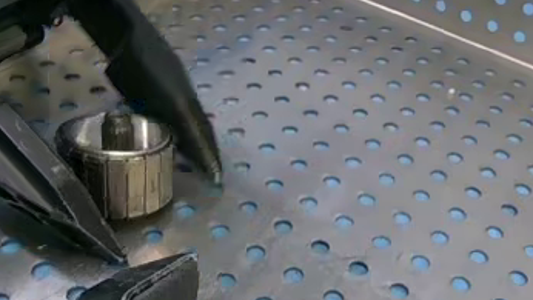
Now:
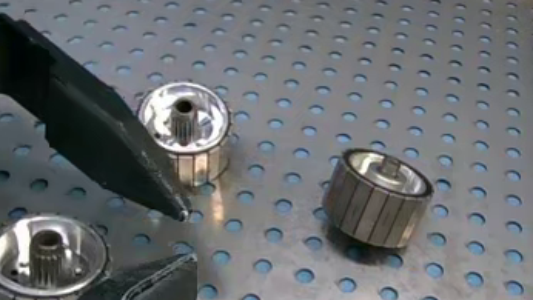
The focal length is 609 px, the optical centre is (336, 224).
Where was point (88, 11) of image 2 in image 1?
[387, 160]
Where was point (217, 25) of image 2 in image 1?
out of view
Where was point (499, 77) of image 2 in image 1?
out of view
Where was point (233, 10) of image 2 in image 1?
out of view
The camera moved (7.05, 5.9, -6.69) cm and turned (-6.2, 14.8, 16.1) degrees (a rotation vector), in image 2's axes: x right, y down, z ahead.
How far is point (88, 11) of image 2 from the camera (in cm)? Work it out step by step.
Same point in image 1: (387, 160)
Lens distortion: small
Without the rotation = (387, 160) rotated by (6.2, -14.8, -16.1) degrees = (200, 102)
Parallax in x = 200 − 88 = 112 px
Pixels from centre = 200 − 336 = -136 px
Depth = (focal length × move right − pixels from centre × move ahead) / parallax = (609 × 7.05 − (-136) × (-6.69)) / 112 = (4293.45 − 909.84) / 112 = 3383.61 / 112 = 30.2 cm
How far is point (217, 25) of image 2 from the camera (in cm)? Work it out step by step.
Same point in image 1: out of view, so can't triangulate
Estimated depth ≈ 30.4 cm
